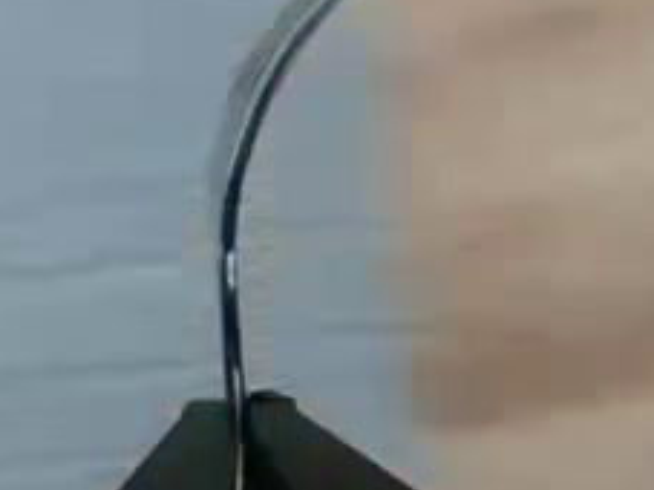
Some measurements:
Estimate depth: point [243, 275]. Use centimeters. 16.9 cm
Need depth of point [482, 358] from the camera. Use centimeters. 17.7 cm
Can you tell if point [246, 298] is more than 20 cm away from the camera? no
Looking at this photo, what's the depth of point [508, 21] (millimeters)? 168 mm
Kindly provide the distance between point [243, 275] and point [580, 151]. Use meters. 0.062 m
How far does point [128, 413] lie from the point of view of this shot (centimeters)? 17.0 cm
